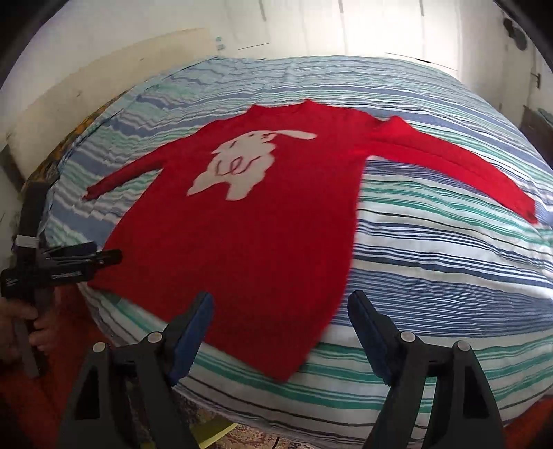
**How far into the scene is the bed cover at pixel (431, 249), counting from the camera?**
16.3 cm

**Depth-wise, how much farther is the surface at (246, 213) than the surface at (280, 296)?**
6.9 cm

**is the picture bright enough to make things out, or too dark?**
bright enough

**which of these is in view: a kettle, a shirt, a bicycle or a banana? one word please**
shirt

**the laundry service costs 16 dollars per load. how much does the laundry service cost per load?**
16 dollars

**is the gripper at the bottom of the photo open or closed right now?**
it's open

**Work out how far the white animal motif at pixel (238, 165) is from the camera's viewpoint.**
30.5 cm

